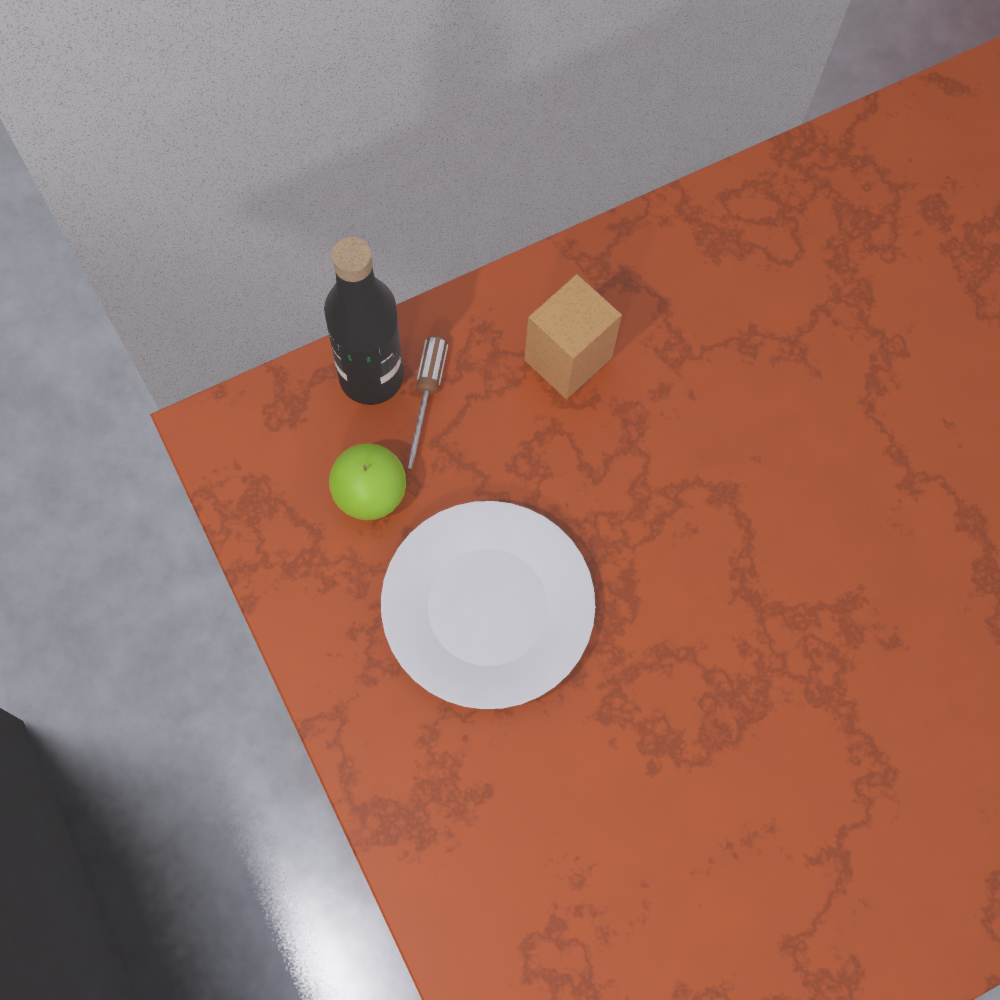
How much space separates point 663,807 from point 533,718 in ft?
0.432

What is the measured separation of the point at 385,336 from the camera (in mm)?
1180

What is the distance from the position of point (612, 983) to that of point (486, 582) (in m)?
0.349

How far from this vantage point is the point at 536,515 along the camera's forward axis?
4.098ft

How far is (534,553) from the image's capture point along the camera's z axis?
124.8cm

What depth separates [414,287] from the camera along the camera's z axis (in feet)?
6.967

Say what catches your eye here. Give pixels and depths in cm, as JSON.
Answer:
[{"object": "bottle", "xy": [363, 327], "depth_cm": 115.6}, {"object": "box", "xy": [571, 336], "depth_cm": 122.3}]

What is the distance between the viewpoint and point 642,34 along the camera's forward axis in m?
1.796

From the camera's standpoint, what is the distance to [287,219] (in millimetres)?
1785

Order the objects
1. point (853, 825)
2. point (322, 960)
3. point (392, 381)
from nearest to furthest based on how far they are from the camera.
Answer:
point (853, 825) < point (392, 381) < point (322, 960)

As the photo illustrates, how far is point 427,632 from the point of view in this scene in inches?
48.26

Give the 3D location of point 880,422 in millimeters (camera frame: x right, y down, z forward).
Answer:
(351, -71, 1304)

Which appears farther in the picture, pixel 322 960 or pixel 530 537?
pixel 322 960

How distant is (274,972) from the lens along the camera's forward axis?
1.858 metres

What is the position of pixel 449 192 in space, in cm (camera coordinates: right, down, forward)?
(-6.8, -41.7, 191.9)

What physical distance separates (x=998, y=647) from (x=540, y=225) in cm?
111.8

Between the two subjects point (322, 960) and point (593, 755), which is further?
point (322, 960)

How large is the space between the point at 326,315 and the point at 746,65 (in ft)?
3.507
